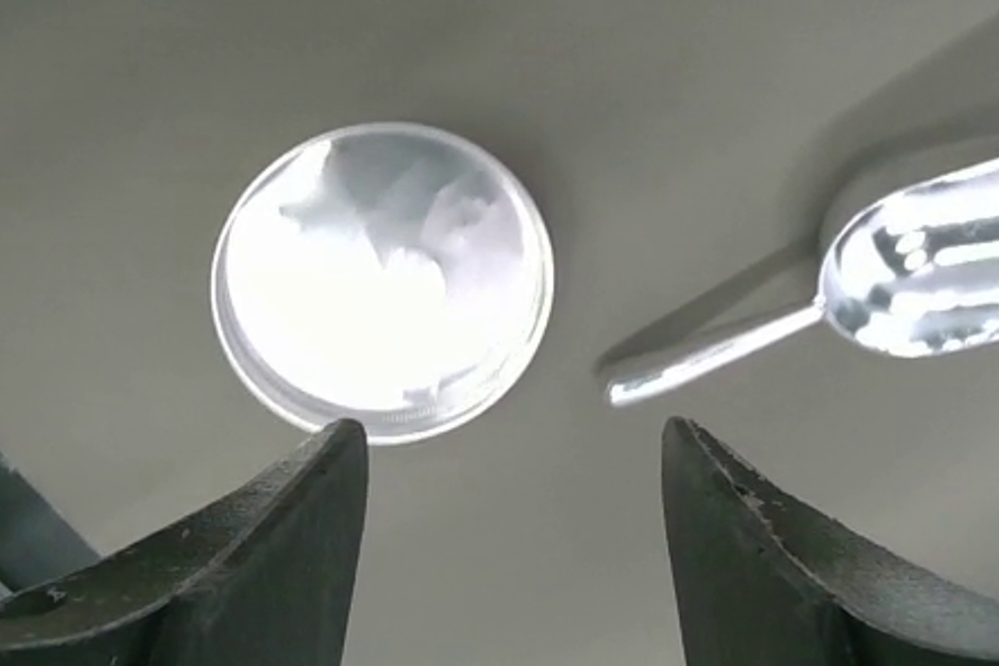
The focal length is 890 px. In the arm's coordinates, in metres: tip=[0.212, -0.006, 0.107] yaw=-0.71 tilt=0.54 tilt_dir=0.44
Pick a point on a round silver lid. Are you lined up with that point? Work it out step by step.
Round silver lid: pixel (383, 271)
Spot straight below the gripper: (430, 263)
Error right in the picture ≈ -0.013 m
Error up in the picture ≈ -0.002 m
Picture right, in the arm's axes = (cos(yaw), sin(yaw)) = (cos(-0.71), sin(-0.71)) = (0.758, -0.652)
Picture up, in the arm's axes = (-sin(yaw), cos(yaw)) = (0.652, 0.758)
Move = error right × picture right + error up × picture up = -0.013 × (0.758, -0.652) + (-0.002) × (0.652, 0.758) = (-0.011, 0.007) m
Goal = tip + move = (0.212, -0.006) + (-0.011, 0.007) = (0.201, 0.001) m
Length of the move = √((-0.011)² + 0.007²) = 0.013 m
Lined up (within 0.02 m)? 0.013 < 0.02, so yes
